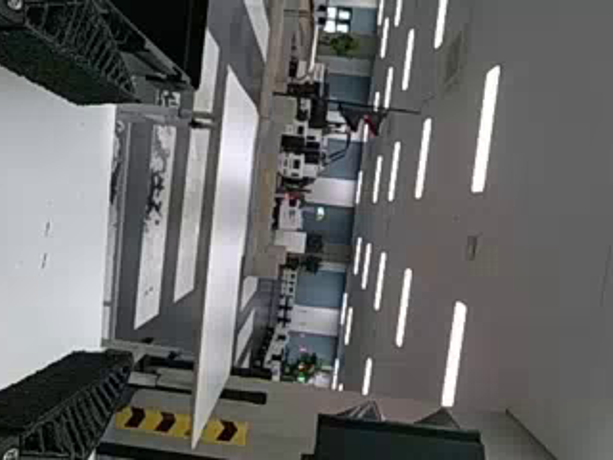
camera range to the surface at (309, 294) (m): 11.96
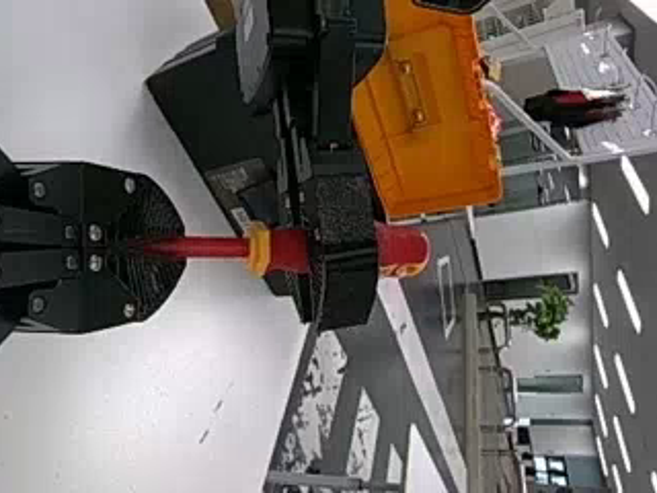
camera range to the surface at (419, 280) (m): 5.07
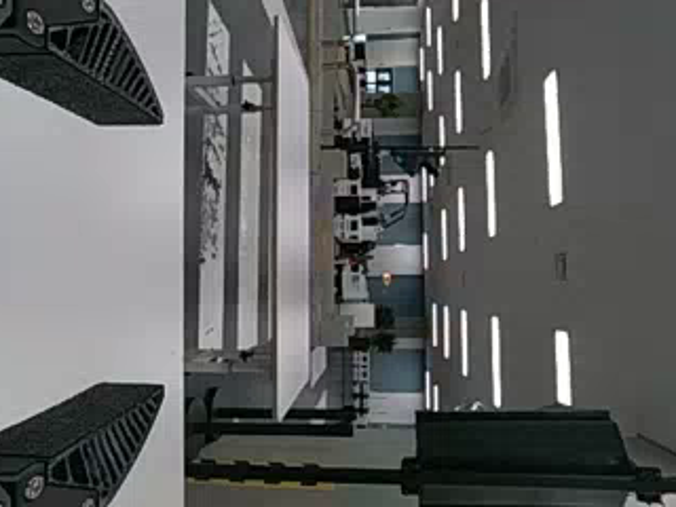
camera range to the surface at (630, 159) (m): 3.09
